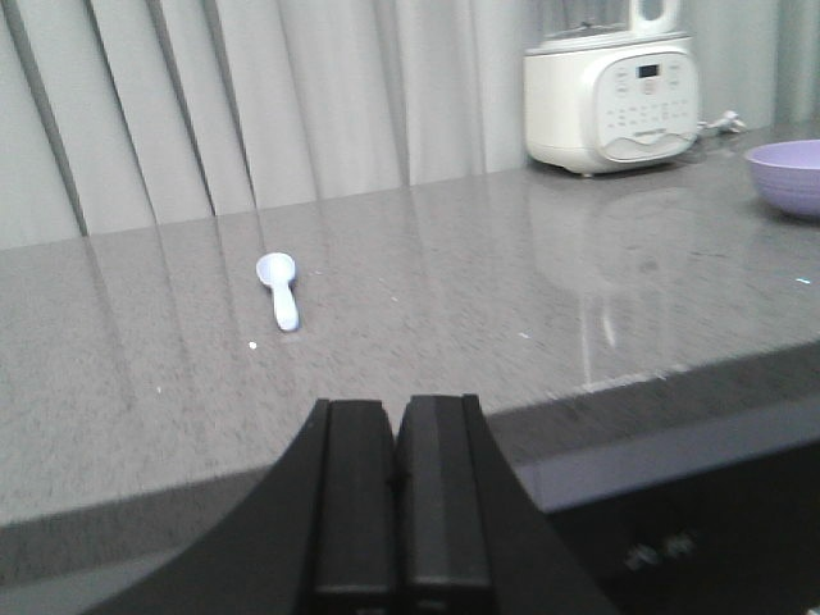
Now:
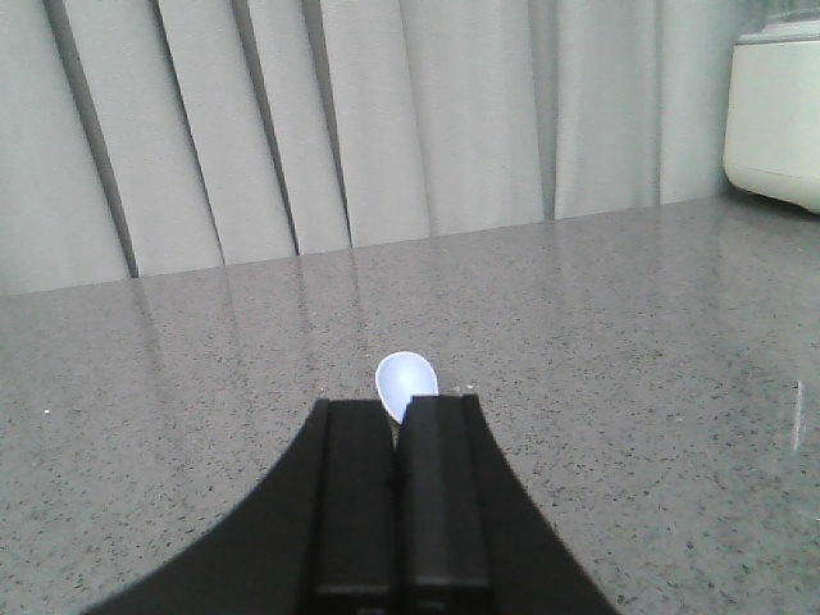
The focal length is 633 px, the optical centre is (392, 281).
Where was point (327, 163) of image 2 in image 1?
[233, 144]
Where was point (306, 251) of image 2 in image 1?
[221, 213]
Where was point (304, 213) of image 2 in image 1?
[217, 182]
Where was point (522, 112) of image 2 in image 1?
[378, 105]
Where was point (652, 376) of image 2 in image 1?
[426, 258]
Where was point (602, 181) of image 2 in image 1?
[442, 156]
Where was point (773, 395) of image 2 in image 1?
[485, 261]
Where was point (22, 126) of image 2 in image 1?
out of view
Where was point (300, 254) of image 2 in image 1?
[216, 215]
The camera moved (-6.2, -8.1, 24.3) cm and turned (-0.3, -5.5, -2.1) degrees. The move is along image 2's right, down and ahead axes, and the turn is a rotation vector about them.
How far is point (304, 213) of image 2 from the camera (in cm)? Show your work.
Match in image 1: (217, 182)
Lens distortion: small
Corrected for the turn = (217, 182) rotated by (0.3, 5.5, 2.1) degrees = (284, 176)
Parallax in y = 176 - 213 = -37 px
Pixels from centre = 176 - 281 = -105 px
Depth = (focal length · move down - pixels from centre · move ahead) / parallax = (633 · (-8.1) - (-105) · 24.3) / (-37) = (-5127.3 - (-2551.5)) / (-37) = -2575.8 / (-37) = 69.6 cm
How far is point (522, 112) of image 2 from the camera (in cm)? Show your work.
Match in image 1: (378, 105)
Lens distortion: small
Corrected for the turn = (378, 105) rotated by (0.3, 5.5, 2.1) degrees = (445, 102)
Parallax in x = 445 - 522 = -77 px
Pixels from centre = 445 - 392 = 53 px
Depth = (focal length · move right - pixels from centre · move ahead) / parallax = (633 · (-6.2) - 53 · 24.3) / (-77) = (-3924.6 - 1287.9) / (-77) = -5212.5 / (-77) = 67.7 cm
